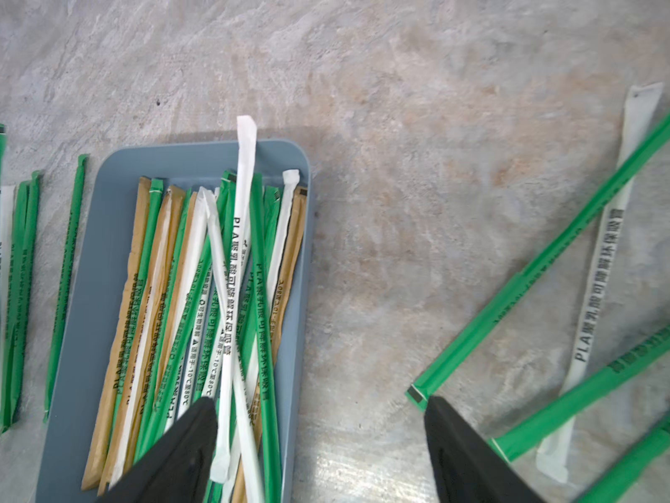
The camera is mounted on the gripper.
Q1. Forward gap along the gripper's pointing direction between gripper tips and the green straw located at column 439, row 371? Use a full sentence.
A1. Projected onto the approach axis, the distance from the fingertips to the green straw located at column 439, row 371 comes to 7.1 centimetres.

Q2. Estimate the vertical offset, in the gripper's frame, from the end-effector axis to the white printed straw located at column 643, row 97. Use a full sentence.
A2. Viewed through the wrist-mounted camera, the white printed straw located at column 643, row 97 is displaced vertically from the gripper's boresight by 9.0 centimetres up.

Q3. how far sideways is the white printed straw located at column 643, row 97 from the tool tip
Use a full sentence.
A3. To line the gripper up with the white printed straw located at column 643, row 97, it needs to move 20.9 centimetres right.

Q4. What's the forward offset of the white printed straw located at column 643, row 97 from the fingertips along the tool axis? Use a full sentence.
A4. Measured along the approach axis, the fingertips are short of the white printed straw located at column 643, row 97 by 14.8 centimetres.

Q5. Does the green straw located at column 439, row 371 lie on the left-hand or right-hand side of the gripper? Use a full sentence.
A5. To reach the green straw located at column 439, row 371, the hand has to go right.

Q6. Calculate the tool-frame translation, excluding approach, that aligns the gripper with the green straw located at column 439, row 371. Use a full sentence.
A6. The in-plane displacement from the gripper axis to the green straw located at column 439, row 371 amounts to 7.4 centimetres right and 6.0 centimetres down.

